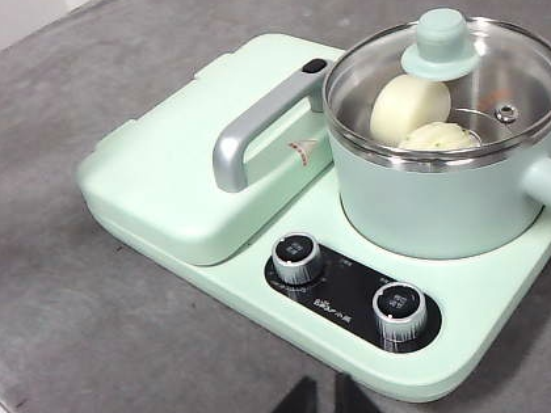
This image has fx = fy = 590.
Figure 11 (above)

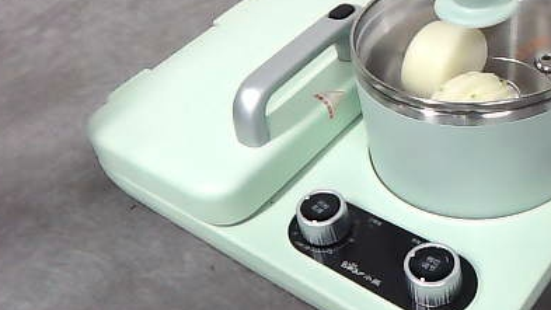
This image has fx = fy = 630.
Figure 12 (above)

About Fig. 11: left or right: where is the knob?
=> right
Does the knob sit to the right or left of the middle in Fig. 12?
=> right
